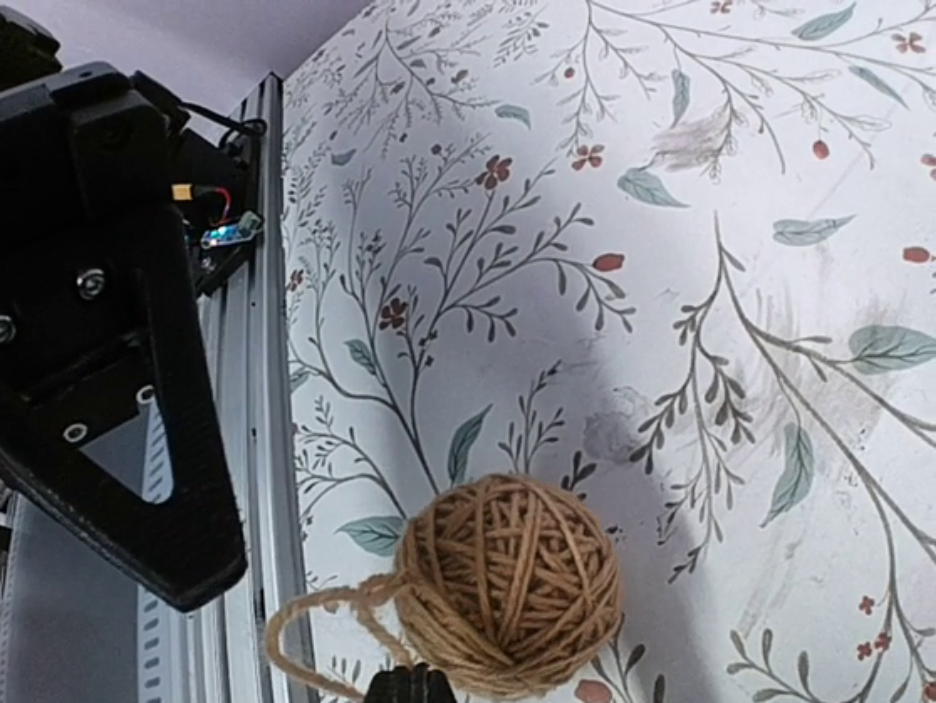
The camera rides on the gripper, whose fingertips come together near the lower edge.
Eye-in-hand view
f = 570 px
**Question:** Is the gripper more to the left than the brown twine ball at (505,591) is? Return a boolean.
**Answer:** True

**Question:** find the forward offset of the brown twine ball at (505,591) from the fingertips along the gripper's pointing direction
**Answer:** 0.021m

